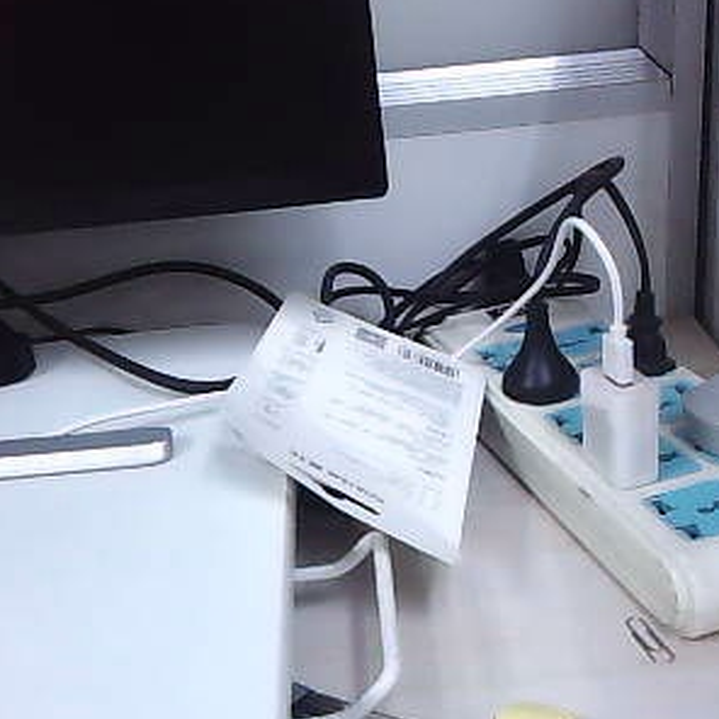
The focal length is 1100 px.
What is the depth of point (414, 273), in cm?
64.4
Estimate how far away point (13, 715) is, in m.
0.308
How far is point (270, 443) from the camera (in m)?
0.416
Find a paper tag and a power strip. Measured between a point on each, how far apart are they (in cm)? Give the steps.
Paper tag: pixel (365, 426), depth ≈ 45.4 cm
Power strip: pixel (693, 487), depth ≈ 42.9 cm
Offset across the image ≈ 13.0 cm
Depth offset = 45.4 - 42.9 = 2.5 cm
Total distance = √(offset across the image² + depth offset²) = √(13.0² + 2.5²) = 13.2 cm
